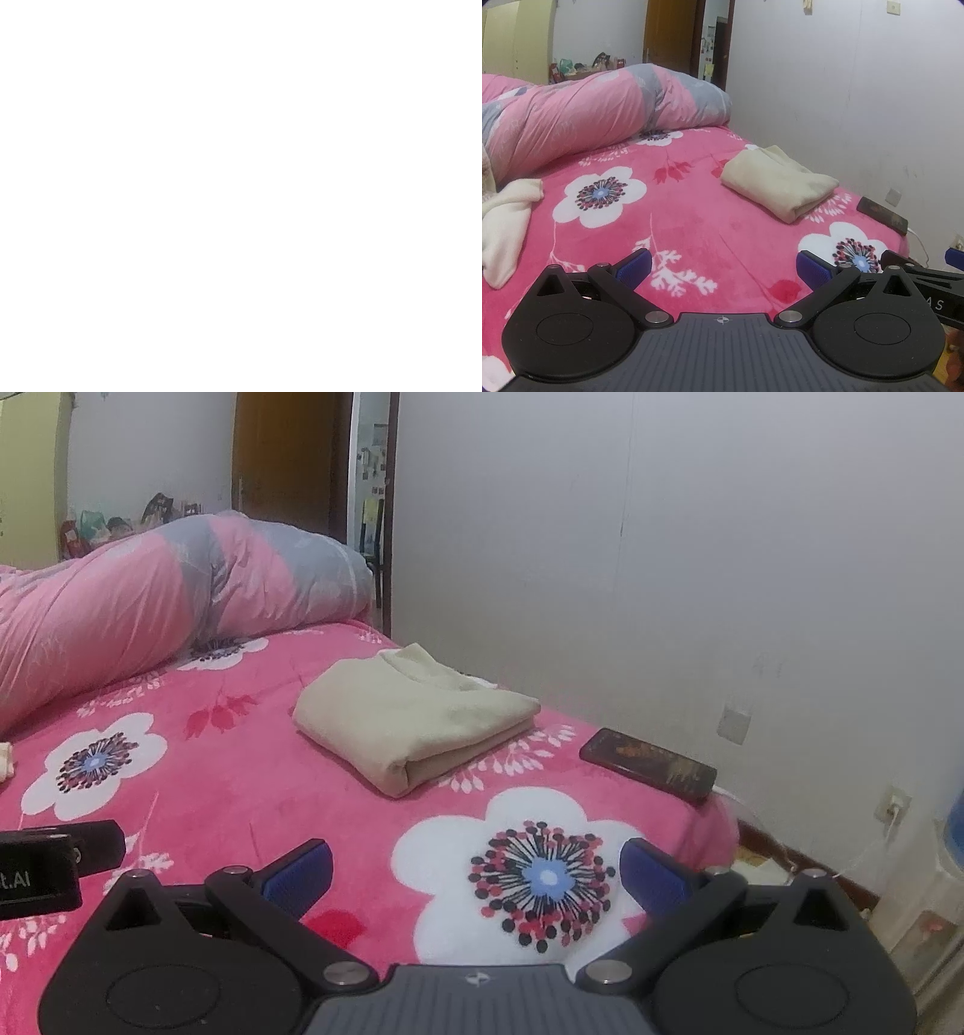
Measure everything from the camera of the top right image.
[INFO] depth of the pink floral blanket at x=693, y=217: 0.45 metres
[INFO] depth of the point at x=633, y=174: 0.57 metres
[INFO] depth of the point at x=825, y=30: 1.01 metres
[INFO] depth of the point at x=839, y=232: 0.44 metres
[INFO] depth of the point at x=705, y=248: 0.38 metres
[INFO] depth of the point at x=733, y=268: 0.34 metres
